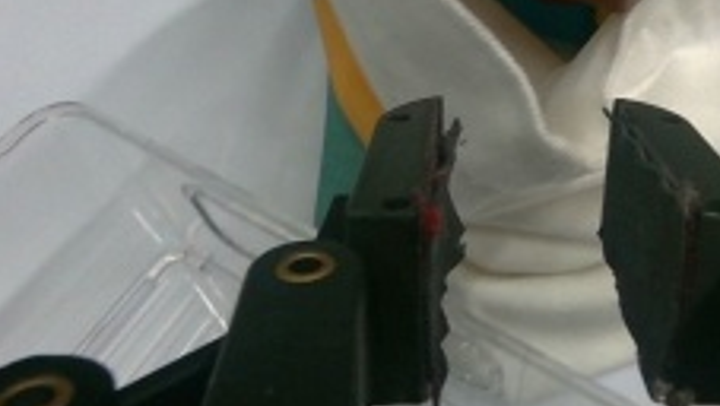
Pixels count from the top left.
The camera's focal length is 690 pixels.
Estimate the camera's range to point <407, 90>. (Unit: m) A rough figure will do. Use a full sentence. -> The range from the camera to point <407, 90> is 0.13 meters.
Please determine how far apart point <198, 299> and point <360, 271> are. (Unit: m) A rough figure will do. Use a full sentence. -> The distance from point <198, 299> to point <360, 271> is 0.17 meters.
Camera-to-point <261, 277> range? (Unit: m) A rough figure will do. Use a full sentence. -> Looking through the camera, point <261, 277> is about 0.07 meters away.
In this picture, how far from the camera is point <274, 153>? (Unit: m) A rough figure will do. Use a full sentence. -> Point <274, 153> has a depth from the camera of 0.25 meters.
